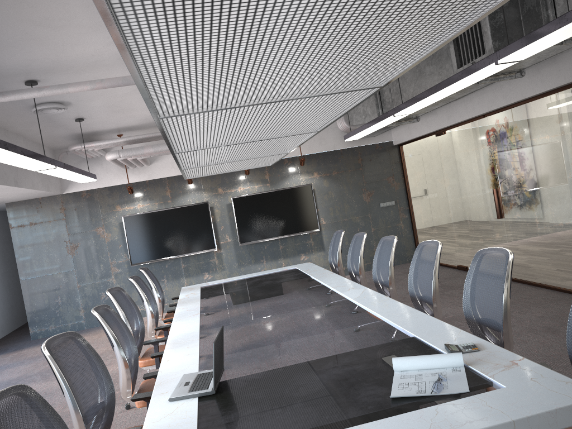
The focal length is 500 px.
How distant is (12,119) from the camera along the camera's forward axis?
20.8 feet

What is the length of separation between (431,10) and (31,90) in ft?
13.7

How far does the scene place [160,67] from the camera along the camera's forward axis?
1.90 m

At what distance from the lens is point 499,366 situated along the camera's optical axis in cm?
242

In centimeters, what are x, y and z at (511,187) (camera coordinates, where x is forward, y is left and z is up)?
(681, -311, 37)

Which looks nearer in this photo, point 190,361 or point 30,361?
point 190,361

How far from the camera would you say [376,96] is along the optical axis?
26.4 feet

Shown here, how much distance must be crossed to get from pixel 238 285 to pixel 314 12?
509 centimetres

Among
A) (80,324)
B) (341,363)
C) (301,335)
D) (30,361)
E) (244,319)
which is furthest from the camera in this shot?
(80,324)

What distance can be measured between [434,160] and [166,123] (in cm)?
674

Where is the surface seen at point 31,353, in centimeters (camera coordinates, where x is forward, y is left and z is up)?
(794, 409, -223)

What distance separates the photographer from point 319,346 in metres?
3.25

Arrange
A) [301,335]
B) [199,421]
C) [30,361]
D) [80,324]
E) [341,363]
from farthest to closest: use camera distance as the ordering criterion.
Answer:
[80,324] → [30,361] → [301,335] → [341,363] → [199,421]

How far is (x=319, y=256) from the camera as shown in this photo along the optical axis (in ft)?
32.6

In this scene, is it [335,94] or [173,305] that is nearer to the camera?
[335,94]

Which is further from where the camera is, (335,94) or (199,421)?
(335,94)

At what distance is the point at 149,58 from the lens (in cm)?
179

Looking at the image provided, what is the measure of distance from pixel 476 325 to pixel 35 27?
3905 mm

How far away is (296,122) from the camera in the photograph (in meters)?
3.88

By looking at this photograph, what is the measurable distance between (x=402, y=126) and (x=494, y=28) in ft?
17.0

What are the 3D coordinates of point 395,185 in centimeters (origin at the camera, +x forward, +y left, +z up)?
(1020, -225, 59)

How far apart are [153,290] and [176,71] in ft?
16.0

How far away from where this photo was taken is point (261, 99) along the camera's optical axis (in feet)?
9.26
